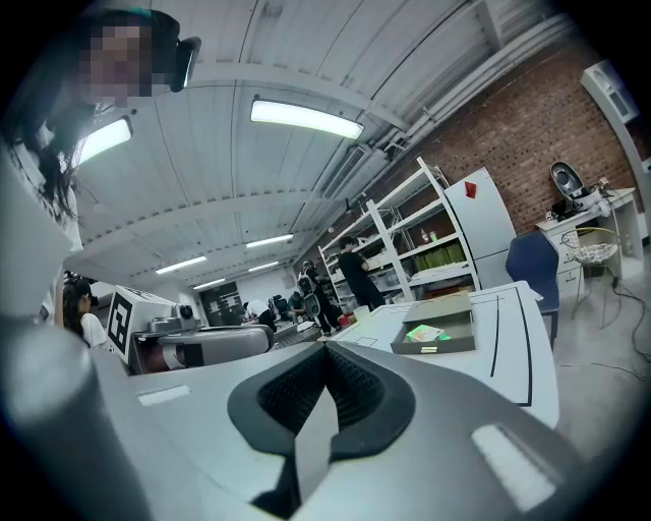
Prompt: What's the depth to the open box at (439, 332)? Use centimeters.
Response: 37.1 centimeters

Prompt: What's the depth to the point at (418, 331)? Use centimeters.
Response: 42.9 centimeters

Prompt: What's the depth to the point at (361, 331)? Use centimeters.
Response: 69.7 centimeters

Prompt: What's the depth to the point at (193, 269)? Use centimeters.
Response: 394.1 centimeters

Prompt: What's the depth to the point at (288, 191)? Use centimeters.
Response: 270.5 centimeters

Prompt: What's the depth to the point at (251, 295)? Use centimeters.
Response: 488.5 centimeters

